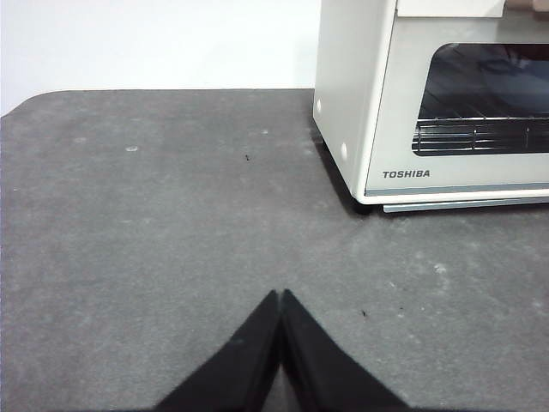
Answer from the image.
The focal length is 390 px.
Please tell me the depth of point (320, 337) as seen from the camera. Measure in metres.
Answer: 0.088m
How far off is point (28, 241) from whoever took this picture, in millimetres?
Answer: 330mm
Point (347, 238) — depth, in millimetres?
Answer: 344mm
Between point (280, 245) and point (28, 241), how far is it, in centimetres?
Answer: 21.2cm
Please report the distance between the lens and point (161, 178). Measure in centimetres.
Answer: 42.5cm
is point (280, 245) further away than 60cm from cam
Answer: no
